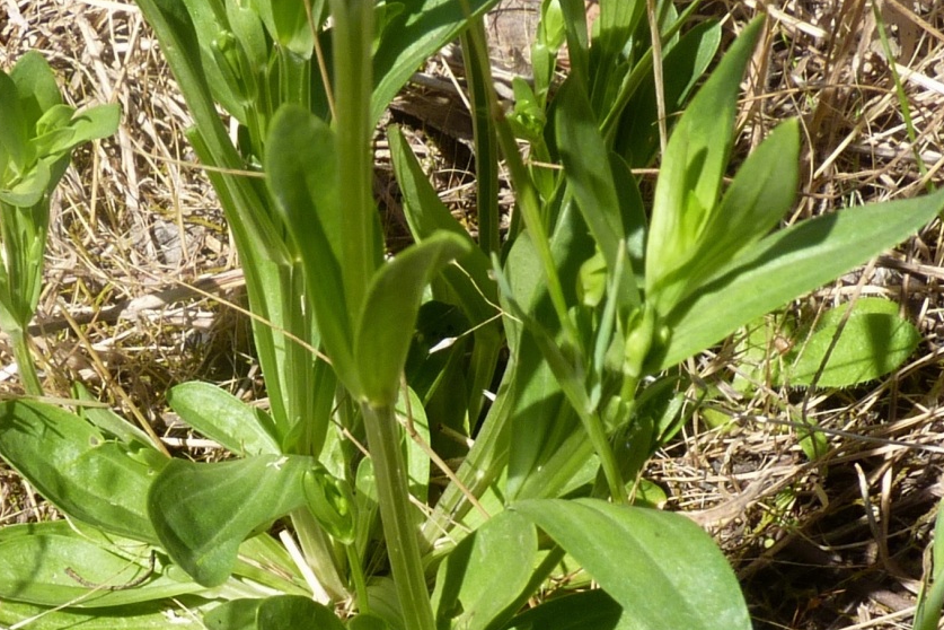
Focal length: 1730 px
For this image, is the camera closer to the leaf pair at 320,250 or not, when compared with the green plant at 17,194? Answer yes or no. yes
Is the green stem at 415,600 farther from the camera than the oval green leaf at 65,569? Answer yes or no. no
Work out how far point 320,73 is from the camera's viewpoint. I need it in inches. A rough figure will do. Approximately 11 inches.
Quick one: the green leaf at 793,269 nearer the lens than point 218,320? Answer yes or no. yes
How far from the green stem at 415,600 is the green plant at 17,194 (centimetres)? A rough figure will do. Roughly 9 centimetres.
